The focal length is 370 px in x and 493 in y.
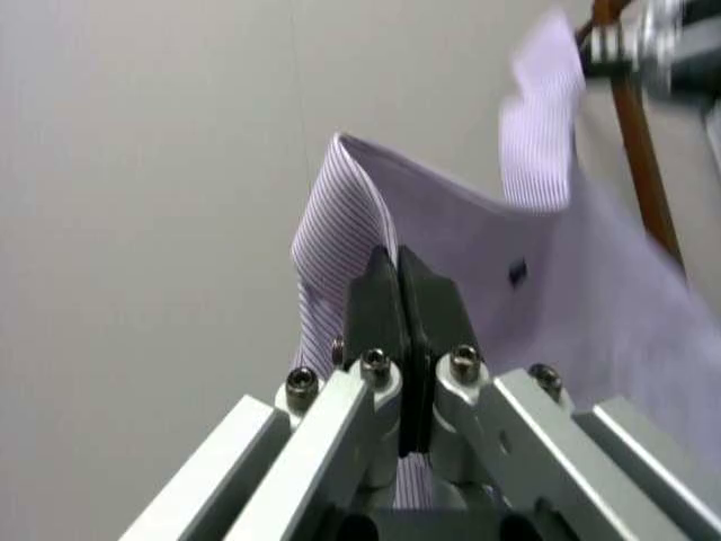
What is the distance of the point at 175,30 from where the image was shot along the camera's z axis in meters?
0.744

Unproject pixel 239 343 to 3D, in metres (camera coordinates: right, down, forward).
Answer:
(-0.218, 0.097, 0.668)

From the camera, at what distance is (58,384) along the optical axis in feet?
1.945

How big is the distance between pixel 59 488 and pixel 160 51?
0.618 meters

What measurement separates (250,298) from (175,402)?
7.31 inches

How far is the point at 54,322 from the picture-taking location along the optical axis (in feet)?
1.988

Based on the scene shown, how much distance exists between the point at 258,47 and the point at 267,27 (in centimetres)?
4.4

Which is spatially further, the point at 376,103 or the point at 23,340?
the point at 376,103

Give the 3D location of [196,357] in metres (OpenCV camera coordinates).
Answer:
(-0.288, 0.114, 0.647)

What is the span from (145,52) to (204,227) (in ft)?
0.980

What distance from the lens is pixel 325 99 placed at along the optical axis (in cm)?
79.3

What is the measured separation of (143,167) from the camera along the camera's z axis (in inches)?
27.06

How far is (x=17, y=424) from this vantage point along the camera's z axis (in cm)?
57.3

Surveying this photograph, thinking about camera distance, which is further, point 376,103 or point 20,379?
point 376,103

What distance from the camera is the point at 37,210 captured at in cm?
63.2

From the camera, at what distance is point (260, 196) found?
728 mm

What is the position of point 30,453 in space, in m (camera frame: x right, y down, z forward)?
(-0.518, 0.215, 0.571)

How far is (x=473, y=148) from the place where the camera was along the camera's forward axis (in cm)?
84.8

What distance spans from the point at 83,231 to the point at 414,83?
71.0 cm

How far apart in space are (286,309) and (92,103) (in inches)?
18.56
